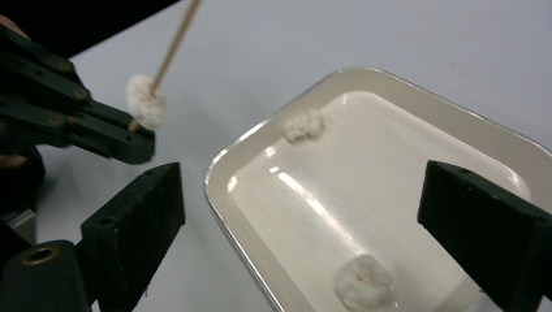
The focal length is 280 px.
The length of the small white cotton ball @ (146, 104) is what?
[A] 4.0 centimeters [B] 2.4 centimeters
[B]

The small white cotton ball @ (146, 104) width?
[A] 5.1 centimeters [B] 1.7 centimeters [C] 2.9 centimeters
[B]

